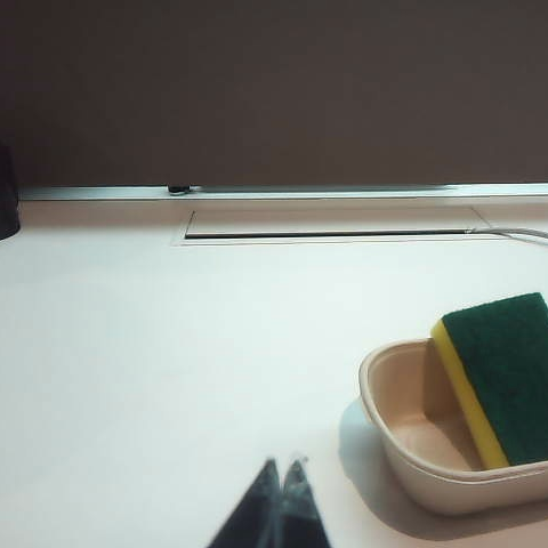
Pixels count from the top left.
(1) Determine the left-right offset of the sponge from the fingertips.
[1] left by 11.4 cm [2] right by 11.4 cm
Solution: 2
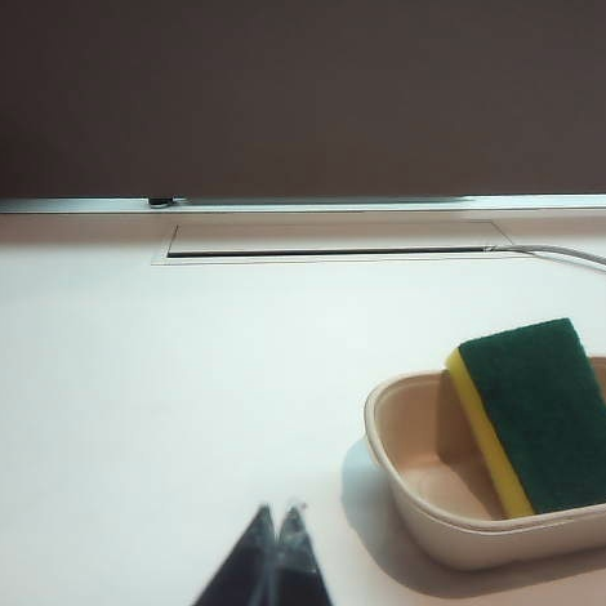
(2) Determine the left-right offset of the sponge from the fingertips.
[1] left by 11.4 cm [2] right by 11.4 cm
Solution: 2
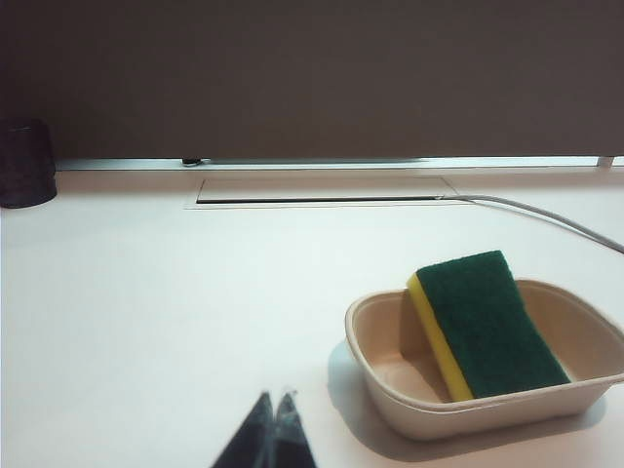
(3) Determine the left-right offset of the sponge from the fingertips.
[1] left by 11.7 cm [2] right by 11.7 cm
Solution: 2
